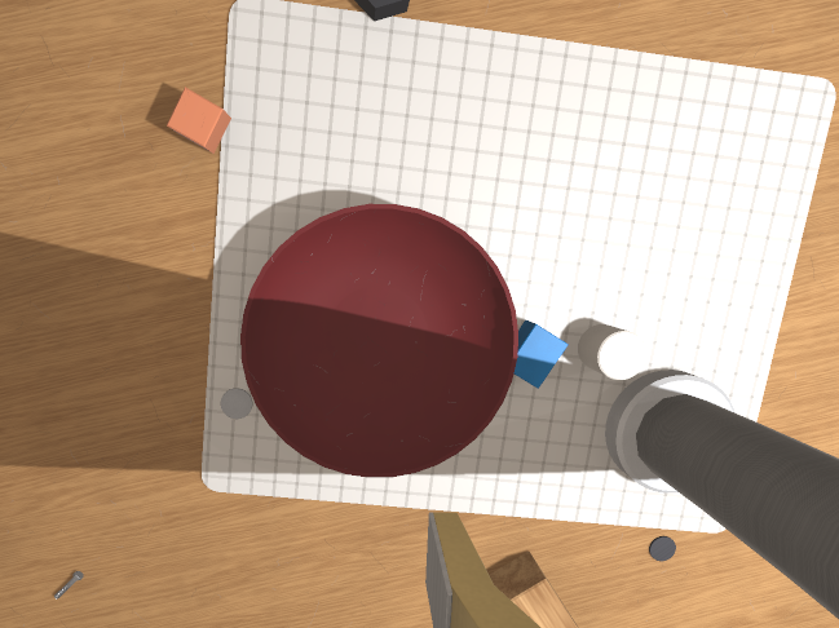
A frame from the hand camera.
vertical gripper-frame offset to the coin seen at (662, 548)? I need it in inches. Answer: down: 8.2
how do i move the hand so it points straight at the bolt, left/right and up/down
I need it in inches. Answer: left: 7.6; down: 8.7
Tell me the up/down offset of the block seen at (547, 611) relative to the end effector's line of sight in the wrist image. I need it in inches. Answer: down: 9.0
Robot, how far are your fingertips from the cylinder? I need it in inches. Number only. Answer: 13.1
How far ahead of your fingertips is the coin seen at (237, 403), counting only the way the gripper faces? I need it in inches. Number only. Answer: 11.3
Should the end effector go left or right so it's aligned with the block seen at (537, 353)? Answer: right
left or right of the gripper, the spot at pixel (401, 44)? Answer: right
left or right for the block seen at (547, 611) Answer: right
